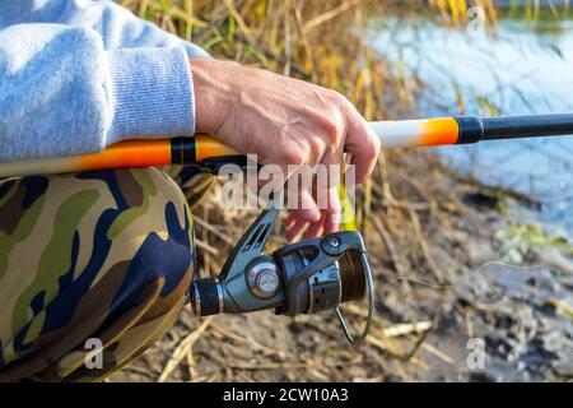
Q1. Taking the spot at pixel column 138, row 92 as the reference, how far behind it is the spot at pixel column 147, row 40 in depth?
A1. 16.1 cm

Q2. Could you work out the distance between the fishing reel at column 289, row 277 and the spot at pixel column 138, row 92?
A2. 16.6 cm

Q3. Work out how far the fishing reel at column 289, row 277 is from the camera's viewpoint.
A3. 94.4 cm

